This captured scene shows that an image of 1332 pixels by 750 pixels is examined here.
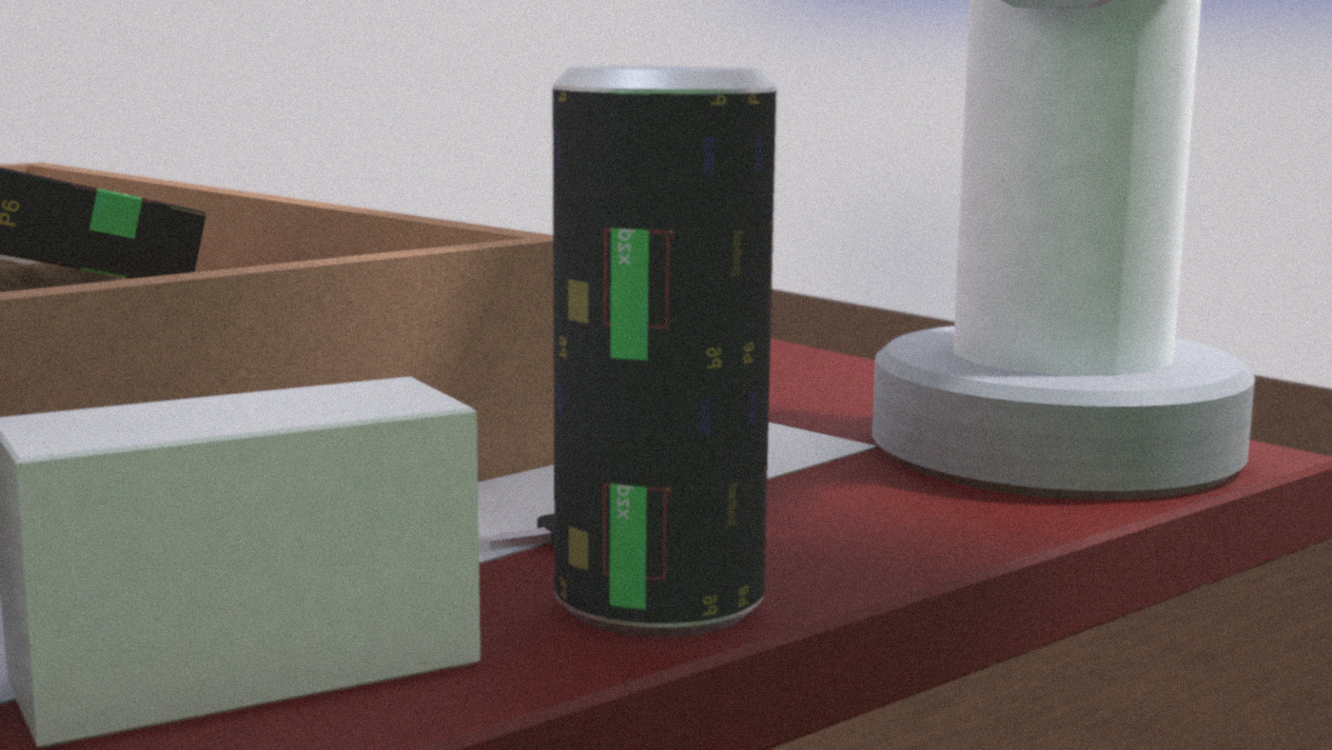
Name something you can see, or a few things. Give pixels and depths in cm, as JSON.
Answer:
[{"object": "block", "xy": [234, 551], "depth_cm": 33.8}]

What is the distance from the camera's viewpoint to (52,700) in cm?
32.5

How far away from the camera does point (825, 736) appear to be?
94.58 inches

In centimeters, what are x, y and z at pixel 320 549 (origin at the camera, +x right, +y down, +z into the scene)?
(-7.4, 3.7, 34.8)

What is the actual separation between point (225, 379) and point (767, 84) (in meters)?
0.177

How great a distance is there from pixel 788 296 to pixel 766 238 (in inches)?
238.65

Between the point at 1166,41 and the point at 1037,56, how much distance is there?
4.1 centimetres

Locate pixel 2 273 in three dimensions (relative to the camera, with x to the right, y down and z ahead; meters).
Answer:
(-0.241, -0.037, 0.592)

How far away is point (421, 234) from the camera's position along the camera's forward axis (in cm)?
57.7

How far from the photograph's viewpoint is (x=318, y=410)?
0.356 m

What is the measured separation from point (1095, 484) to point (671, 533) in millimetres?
182

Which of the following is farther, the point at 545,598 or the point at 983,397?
the point at 983,397

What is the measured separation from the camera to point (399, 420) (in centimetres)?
35.1

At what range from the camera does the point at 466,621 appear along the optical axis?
1.209 ft

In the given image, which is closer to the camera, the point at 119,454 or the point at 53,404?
the point at 119,454

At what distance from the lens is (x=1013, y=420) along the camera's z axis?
1.672ft

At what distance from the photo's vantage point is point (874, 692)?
419mm

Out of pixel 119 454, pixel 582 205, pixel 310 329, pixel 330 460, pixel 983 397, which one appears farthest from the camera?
pixel 983 397
